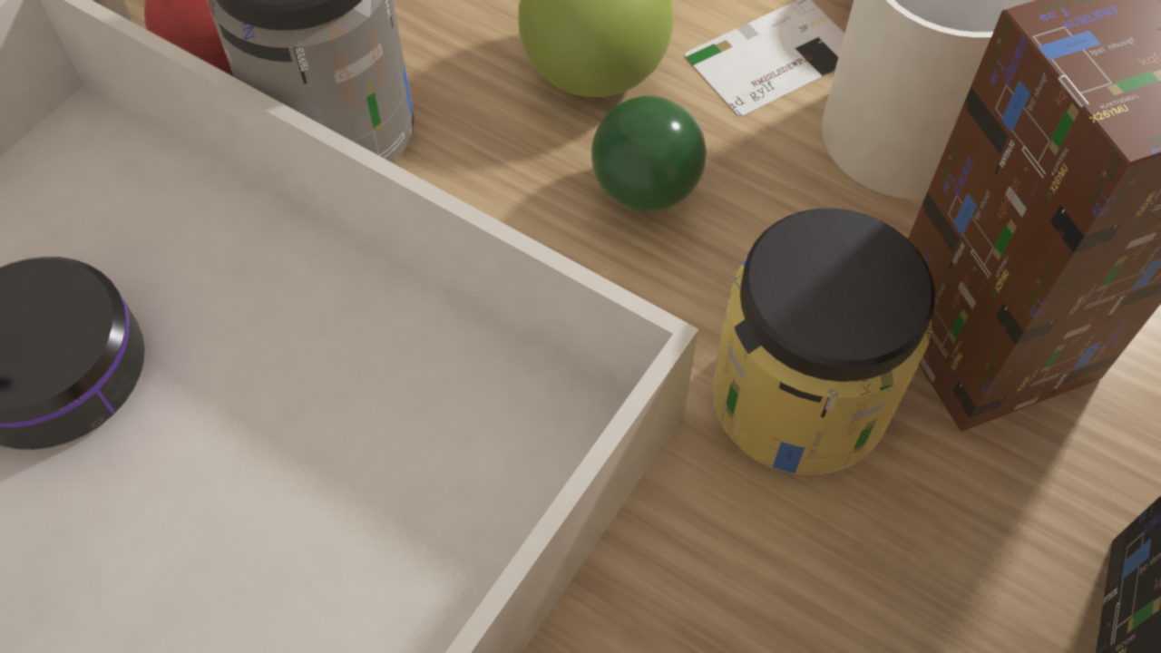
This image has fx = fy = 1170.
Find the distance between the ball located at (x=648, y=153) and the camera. 0.548 meters.
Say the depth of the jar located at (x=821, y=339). 0.440 meters.
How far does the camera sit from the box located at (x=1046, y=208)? 0.415 meters.
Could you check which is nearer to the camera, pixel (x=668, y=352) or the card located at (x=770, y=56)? Pixel (x=668, y=352).
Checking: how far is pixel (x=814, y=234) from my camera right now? 0.465 meters.
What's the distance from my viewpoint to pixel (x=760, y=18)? 0.663 meters.
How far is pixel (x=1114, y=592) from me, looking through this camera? 0.477 meters.
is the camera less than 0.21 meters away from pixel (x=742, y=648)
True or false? False.
